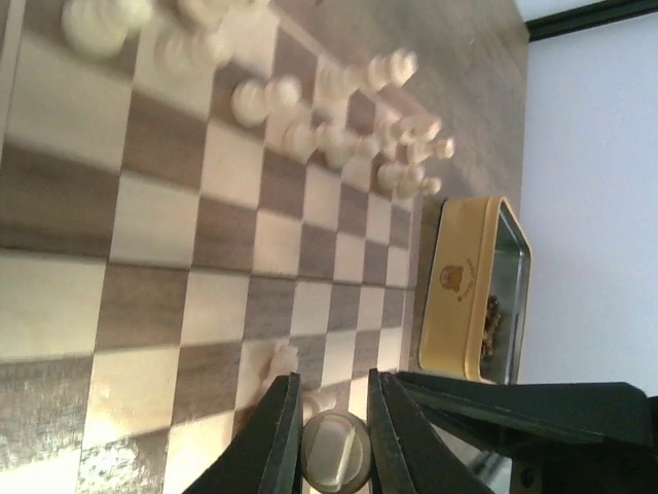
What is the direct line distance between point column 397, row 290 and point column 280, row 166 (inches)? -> About 6 inches.
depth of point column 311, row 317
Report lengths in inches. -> About 8 inches.
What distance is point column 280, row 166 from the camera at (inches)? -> About 7 inches.
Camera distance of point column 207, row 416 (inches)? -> About 6 inches.
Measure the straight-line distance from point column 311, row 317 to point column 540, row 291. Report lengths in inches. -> About 26 inches.
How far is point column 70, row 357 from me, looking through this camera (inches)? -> About 5 inches.
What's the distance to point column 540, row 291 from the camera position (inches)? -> About 29 inches.
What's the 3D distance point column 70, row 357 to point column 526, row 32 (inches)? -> About 34 inches.
